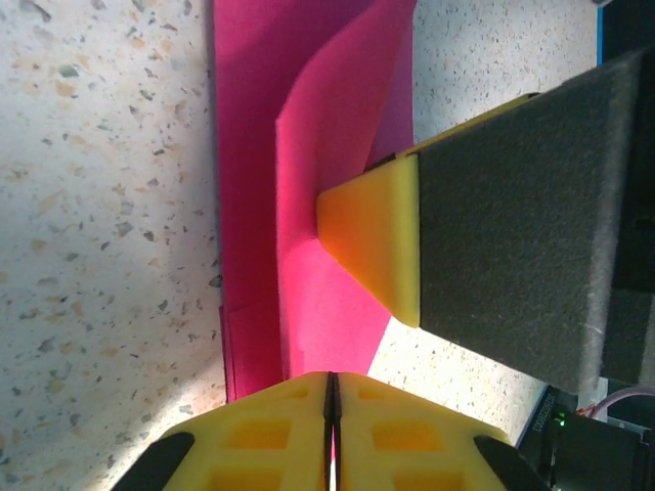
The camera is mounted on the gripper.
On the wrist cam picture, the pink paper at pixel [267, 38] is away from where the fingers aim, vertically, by 2.9 inches up.
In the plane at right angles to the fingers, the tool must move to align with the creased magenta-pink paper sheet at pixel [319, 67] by 0.2 inches to the left and 2.6 inches up.
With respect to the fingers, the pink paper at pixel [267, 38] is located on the left.
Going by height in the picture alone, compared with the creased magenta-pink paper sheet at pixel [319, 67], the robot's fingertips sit lower.
